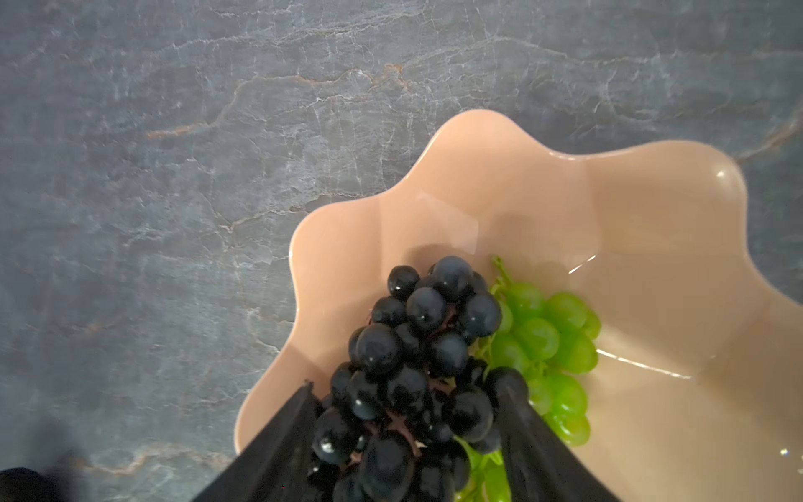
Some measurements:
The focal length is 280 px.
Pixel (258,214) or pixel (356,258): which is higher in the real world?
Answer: pixel (356,258)
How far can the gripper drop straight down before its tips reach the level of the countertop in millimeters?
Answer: 96
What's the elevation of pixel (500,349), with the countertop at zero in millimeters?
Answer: 54
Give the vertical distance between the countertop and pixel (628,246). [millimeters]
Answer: 35
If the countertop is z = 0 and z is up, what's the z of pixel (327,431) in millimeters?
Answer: 85
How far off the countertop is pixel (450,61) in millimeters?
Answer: 0
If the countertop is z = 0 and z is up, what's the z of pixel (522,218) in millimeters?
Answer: 29
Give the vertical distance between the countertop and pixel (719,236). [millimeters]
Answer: 54
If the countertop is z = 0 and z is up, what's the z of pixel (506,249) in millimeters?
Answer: 19
